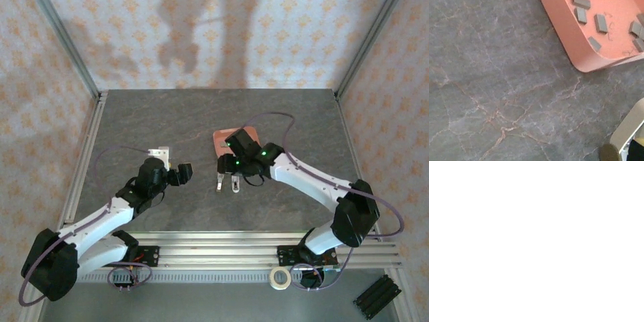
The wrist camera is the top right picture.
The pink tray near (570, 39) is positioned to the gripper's right.
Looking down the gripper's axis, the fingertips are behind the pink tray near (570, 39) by 19.1 centimeters.
